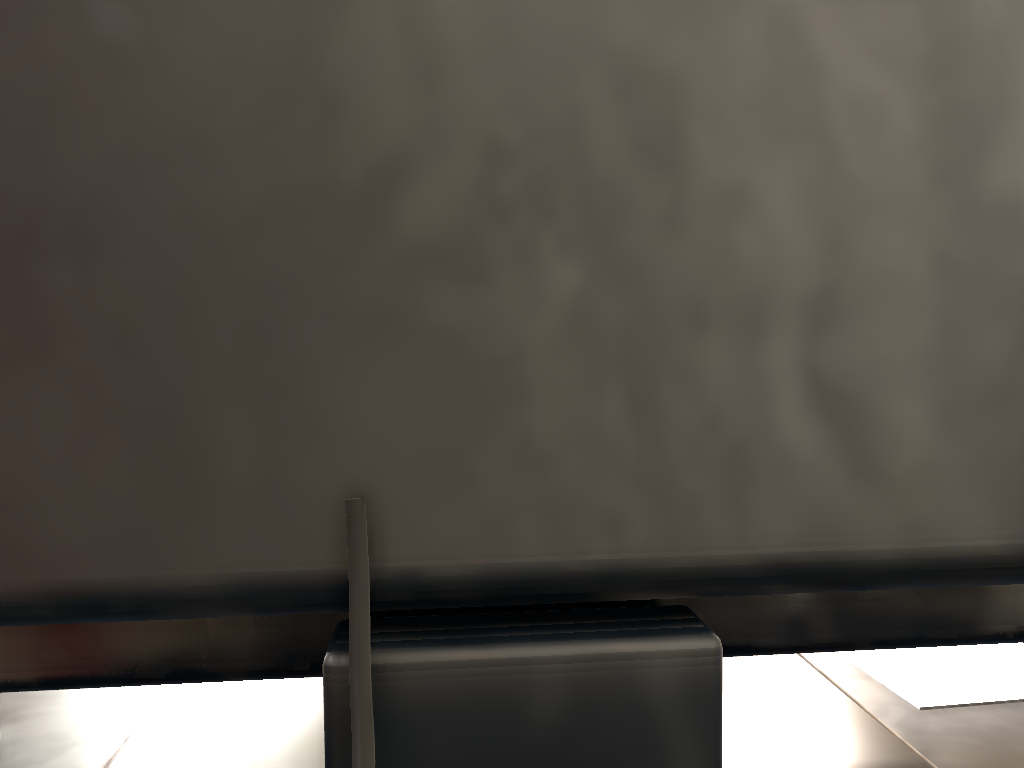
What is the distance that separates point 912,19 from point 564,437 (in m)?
0.167

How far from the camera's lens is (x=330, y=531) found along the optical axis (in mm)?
237

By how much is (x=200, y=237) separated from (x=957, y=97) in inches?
9.18

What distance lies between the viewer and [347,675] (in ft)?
0.760

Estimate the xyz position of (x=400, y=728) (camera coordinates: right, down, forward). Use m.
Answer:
(-0.032, 0.100, 0.234)

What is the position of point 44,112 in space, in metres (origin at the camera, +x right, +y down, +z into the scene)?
(-0.131, -0.076, 0.225)

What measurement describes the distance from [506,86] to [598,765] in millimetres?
203

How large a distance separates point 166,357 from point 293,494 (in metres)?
0.053

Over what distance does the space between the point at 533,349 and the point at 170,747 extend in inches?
8.15

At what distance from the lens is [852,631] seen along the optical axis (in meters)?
0.302

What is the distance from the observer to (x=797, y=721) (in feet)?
1.036

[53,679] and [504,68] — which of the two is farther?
[53,679]

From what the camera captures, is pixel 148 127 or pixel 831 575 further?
pixel 831 575

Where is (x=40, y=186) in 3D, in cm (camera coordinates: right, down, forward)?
(-13.2, -5.5, 22.6)

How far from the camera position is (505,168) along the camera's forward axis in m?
0.238

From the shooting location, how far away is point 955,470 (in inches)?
10.05

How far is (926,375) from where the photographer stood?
0.253m

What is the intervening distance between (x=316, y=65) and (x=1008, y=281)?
0.222 m

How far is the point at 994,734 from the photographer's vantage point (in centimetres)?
33.7

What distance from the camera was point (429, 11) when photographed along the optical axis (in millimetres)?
234

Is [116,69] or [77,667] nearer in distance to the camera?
[116,69]
